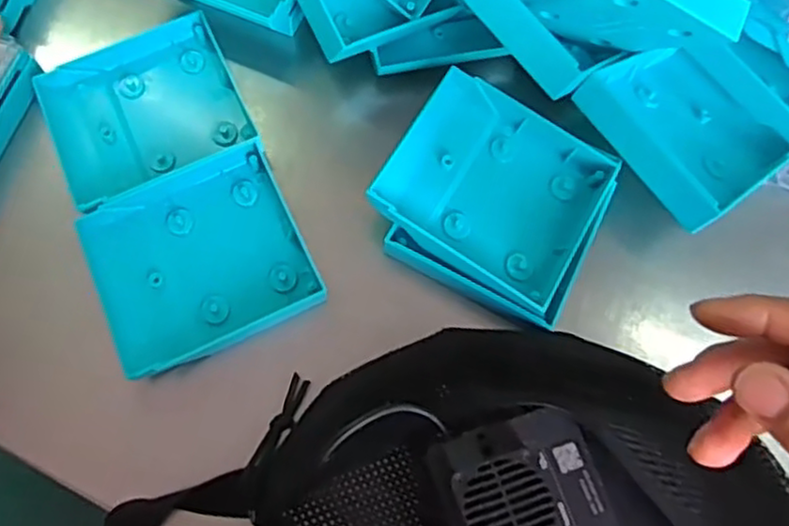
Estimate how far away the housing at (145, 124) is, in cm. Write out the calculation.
Edge pixels: (54, 146), (229, 71)
True size ~ 12.1 cm
Apparent size = sqrt((229 - 54)**2 + (146 - 71)**2) = 190 px
Focal length ~ 680 px
Depth = focal length * true size / apparent size = 680 * 12.1 / 190 = 43.3 cm
